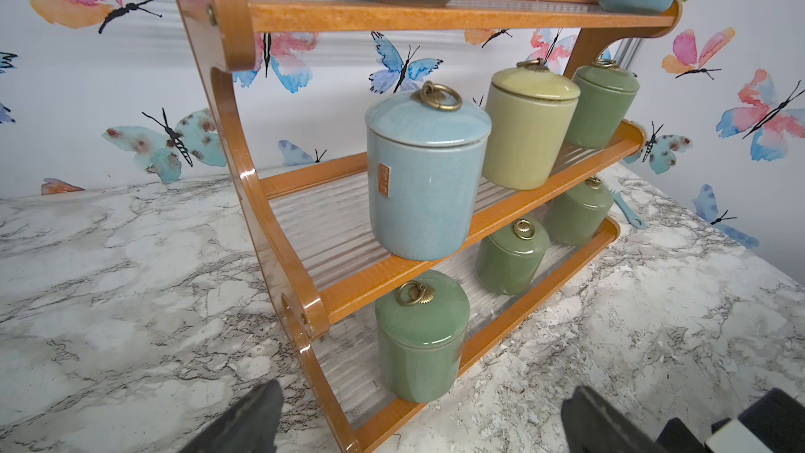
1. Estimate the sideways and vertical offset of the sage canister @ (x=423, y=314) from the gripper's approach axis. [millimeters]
Move the gripper 3 mm to the right and 78 mm down.
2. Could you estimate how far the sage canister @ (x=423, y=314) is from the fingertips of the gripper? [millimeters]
About 143 mm from the sage canister @ (x=423, y=314).
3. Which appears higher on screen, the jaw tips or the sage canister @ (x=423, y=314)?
The sage canister @ (x=423, y=314) is higher in the picture.
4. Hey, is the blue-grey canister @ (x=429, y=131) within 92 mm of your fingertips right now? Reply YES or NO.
NO
